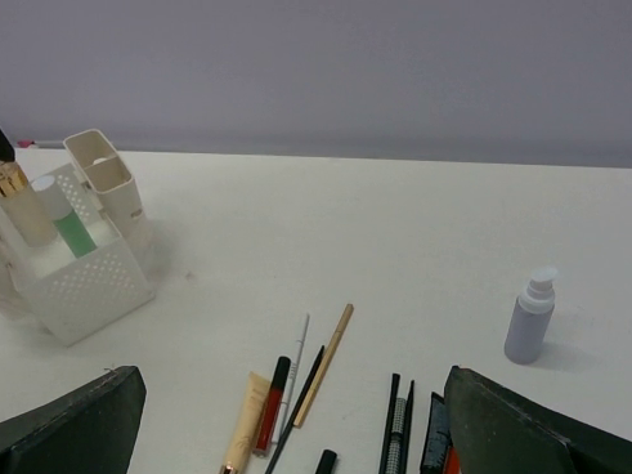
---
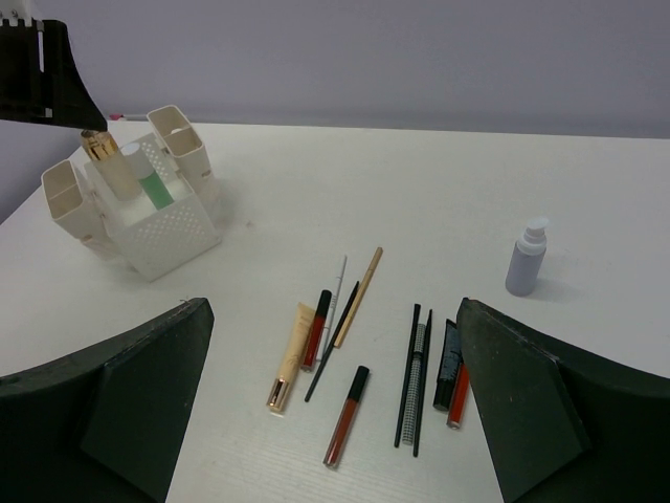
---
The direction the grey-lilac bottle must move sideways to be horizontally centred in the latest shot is left.
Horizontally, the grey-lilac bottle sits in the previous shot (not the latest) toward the right.
